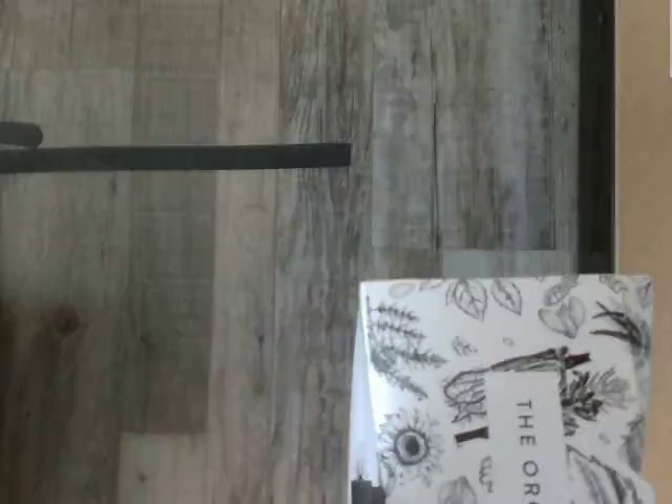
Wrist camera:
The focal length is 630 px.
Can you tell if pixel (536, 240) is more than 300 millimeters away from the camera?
yes
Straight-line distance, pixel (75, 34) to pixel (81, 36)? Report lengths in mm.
roughly 5 millimeters
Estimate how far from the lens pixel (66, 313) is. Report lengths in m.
I'd estimate 0.479 meters.
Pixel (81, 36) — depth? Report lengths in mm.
496 millimeters, roughly.
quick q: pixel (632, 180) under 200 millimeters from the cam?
no
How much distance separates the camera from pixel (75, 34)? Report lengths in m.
Estimated at 0.497 meters.
